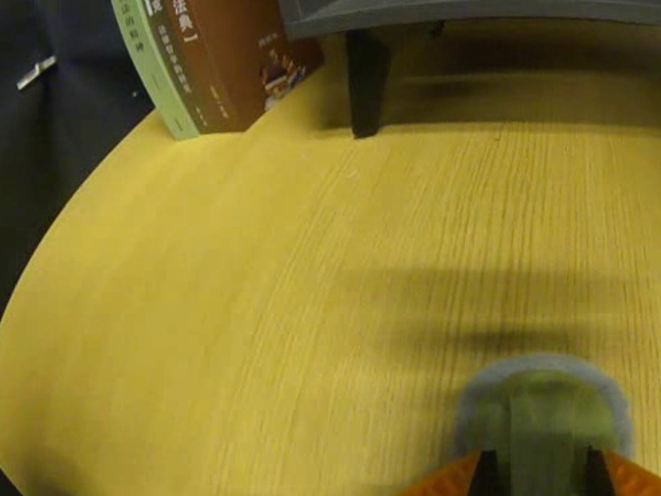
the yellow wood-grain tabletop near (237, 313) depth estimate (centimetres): 27
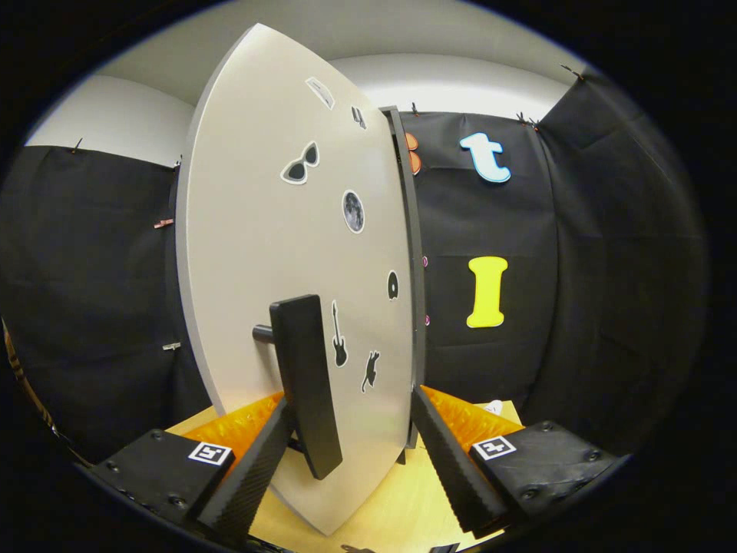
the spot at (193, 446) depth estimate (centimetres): 6
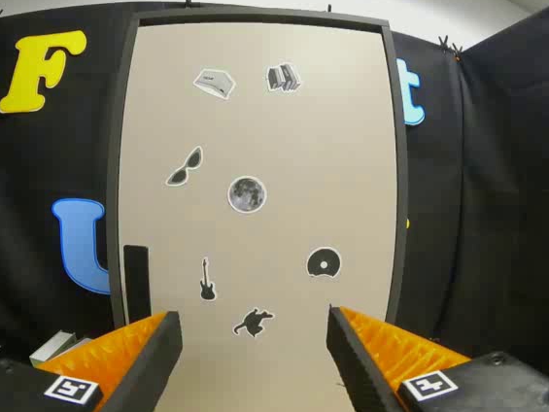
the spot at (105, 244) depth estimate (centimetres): 75
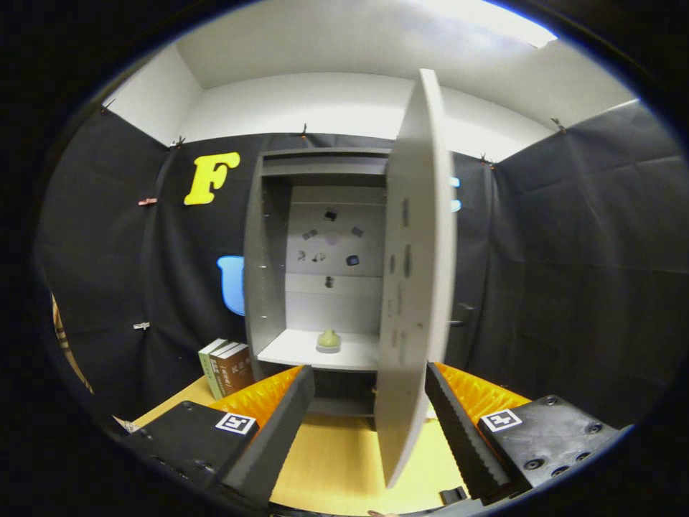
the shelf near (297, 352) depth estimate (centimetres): 61
